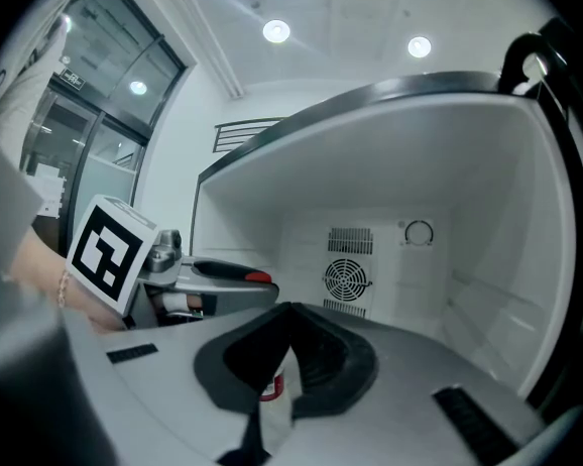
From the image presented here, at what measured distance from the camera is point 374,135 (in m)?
0.086

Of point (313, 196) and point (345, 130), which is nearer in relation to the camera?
point (345, 130)

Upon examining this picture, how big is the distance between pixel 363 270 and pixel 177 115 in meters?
3.466

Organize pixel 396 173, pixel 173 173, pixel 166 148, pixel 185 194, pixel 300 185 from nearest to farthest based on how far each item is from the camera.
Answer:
pixel 396 173
pixel 300 185
pixel 166 148
pixel 173 173
pixel 185 194

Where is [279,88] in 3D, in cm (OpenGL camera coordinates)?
(-31.5, 370.3, -295.5)

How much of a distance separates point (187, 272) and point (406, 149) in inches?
8.45

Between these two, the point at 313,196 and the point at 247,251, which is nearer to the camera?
the point at 313,196

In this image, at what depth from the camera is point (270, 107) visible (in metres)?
2.927

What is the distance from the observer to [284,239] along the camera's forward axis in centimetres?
37.4

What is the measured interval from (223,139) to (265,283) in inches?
152.74

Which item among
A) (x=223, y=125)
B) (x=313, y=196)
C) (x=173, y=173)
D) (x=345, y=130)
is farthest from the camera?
(x=223, y=125)

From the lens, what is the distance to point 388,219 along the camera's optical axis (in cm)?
23.2

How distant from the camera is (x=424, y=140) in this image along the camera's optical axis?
0.246ft

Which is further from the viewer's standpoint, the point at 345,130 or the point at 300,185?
the point at 300,185

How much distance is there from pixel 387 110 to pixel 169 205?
3.078 m

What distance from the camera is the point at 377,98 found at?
65mm

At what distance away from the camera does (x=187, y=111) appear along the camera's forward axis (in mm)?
2064

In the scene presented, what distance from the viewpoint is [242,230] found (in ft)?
0.980

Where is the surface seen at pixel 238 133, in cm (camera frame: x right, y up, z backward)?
(-120.6, 223.6, -293.9)

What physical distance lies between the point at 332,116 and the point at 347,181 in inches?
3.47

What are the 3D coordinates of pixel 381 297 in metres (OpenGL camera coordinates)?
(0.155, -0.112, -0.228)

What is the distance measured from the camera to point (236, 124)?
2944 millimetres

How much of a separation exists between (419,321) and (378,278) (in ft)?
0.333
